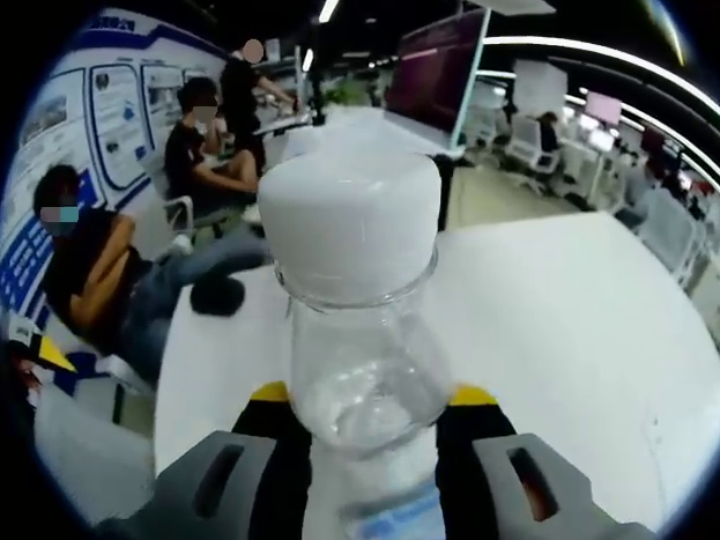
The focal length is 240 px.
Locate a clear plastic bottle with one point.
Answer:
(361,362)

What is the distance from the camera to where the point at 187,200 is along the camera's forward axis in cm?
104.8

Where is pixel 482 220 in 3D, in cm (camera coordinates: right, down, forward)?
(101.8, -42.1, 184.2)

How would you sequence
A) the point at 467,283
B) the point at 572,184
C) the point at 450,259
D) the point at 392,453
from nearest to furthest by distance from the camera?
the point at 392,453 → the point at 467,283 → the point at 450,259 → the point at 572,184

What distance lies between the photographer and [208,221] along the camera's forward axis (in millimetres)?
1252

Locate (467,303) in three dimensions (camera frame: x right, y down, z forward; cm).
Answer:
(13.5, 4.2, 28.7)

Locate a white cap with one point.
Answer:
(351, 223)

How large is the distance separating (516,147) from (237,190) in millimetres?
2858

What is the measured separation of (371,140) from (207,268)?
25.52 inches

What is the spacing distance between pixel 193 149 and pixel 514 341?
5.036 ft

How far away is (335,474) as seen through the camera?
15.4 cm

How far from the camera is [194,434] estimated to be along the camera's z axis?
6.67 inches

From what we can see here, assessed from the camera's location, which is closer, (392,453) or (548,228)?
(392,453)

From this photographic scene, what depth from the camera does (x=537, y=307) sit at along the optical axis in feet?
0.883

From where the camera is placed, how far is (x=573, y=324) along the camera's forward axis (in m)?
0.237

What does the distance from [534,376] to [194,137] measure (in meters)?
1.652

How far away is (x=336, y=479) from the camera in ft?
0.493

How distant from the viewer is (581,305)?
25.6 cm

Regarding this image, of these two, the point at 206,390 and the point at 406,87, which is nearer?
the point at 206,390
